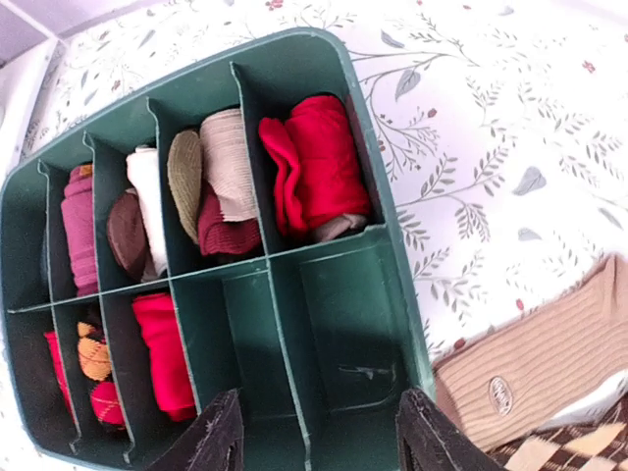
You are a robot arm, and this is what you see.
Question: If this photo were flipped top-to-bottom, on which side of centre would the red fabric at pixel <153, 309> be: right or left?
Answer: left

Question: Should someone behind the camera, looking the same way, grab the red fabric at pixel <153, 309> with their left or right hand if they want to reach across their body?
Answer: right

